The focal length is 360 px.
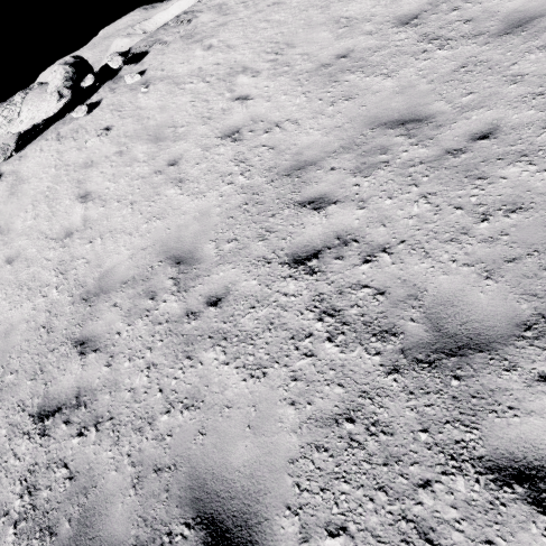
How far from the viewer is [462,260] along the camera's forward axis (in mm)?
3544

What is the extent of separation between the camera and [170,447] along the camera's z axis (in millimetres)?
3795

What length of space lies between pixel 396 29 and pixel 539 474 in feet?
26.4

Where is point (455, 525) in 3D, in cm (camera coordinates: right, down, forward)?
(122, 168, 217)

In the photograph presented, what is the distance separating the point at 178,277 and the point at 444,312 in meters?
3.96

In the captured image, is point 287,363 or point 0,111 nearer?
point 287,363

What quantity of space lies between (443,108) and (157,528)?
20.9 feet

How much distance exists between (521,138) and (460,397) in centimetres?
338

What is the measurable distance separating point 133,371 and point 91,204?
4.91m

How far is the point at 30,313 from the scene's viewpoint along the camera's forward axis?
706 centimetres

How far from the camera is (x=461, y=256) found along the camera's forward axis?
11.8ft

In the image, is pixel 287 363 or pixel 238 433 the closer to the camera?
pixel 238 433

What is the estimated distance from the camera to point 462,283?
3368 mm

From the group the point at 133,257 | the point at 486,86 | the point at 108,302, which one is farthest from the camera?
the point at 133,257

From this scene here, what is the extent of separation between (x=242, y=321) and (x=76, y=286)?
410cm

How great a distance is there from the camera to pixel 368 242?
4.32 meters

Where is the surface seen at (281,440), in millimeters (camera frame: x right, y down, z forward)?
(89, 1553, 3211)

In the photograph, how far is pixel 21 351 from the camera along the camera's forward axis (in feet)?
20.8

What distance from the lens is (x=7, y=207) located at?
31.7 feet

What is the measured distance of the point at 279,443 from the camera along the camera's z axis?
3.20 meters

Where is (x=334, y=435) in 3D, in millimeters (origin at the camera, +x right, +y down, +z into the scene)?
(542, 1422, 2988)

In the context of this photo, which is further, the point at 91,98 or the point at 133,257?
the point at 91,98

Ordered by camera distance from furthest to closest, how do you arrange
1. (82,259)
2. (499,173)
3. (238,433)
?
(82,259)
(499,173)
(238,433)
